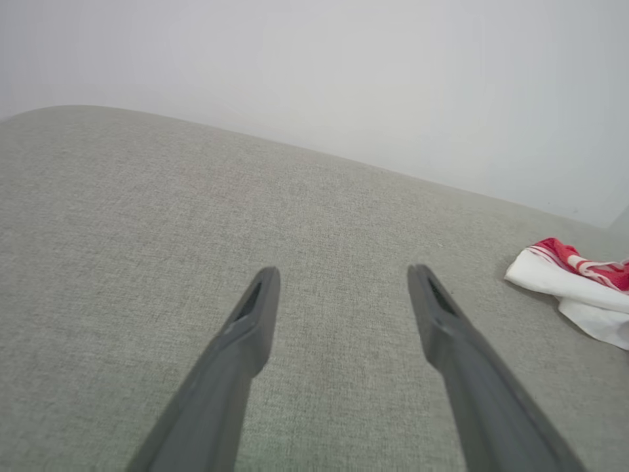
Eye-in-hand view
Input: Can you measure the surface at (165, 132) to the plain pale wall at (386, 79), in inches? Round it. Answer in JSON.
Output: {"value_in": 13}
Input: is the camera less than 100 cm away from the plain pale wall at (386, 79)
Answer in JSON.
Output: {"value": true}
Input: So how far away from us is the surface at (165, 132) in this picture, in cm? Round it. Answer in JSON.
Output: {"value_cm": 36}
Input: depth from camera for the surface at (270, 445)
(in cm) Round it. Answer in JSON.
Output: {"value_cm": 15}
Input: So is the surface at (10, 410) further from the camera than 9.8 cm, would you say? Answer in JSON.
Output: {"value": true}
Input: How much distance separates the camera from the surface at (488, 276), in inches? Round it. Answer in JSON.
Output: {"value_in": 10}
